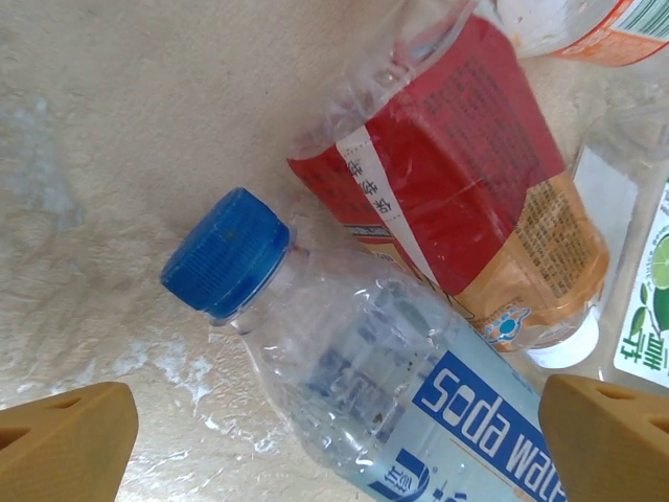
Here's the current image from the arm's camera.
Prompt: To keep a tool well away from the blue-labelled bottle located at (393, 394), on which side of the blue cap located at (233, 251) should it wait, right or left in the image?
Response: Left

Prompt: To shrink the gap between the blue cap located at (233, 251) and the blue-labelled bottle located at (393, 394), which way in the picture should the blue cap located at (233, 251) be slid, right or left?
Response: Right

